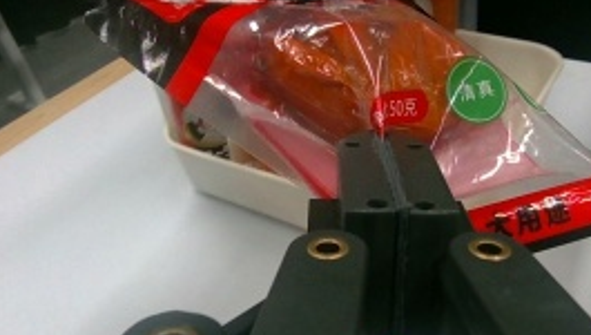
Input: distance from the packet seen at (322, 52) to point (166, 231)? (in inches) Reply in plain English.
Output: Best guess: 9.6 inches.
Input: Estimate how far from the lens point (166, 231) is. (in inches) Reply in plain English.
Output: Its depth is about 13.3 inches.
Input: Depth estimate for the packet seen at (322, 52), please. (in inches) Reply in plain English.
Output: Around 5.0 inches.
